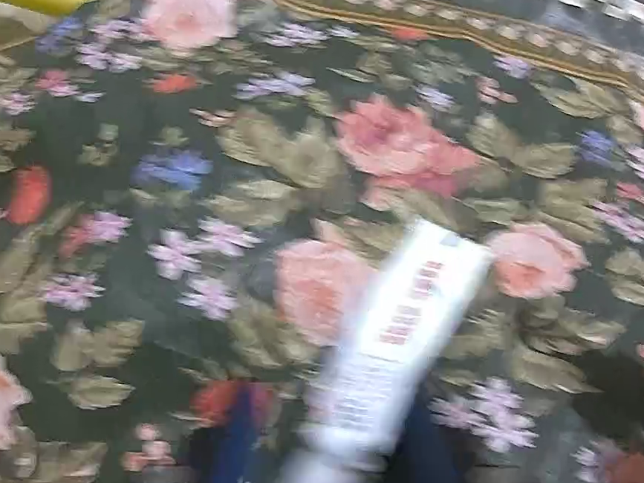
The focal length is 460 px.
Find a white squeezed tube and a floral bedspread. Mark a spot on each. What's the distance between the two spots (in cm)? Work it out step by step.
White squeezed tube: at (384, 363), depth ≈ 12.3 cm
Floral bedspread: at (257, 153), depth ≈ 14.9 cm
Offset across the image ≈ 7.6 cm
Depth offset = 14.9 - 12.3 = 2.6 cm
Straight-line distance = √(offset across the image² + depth offset²) = √(7.6² + 2.6²) = 8.0 cm
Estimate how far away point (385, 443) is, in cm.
11.1
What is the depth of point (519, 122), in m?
0.190
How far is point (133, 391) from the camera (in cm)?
11.5
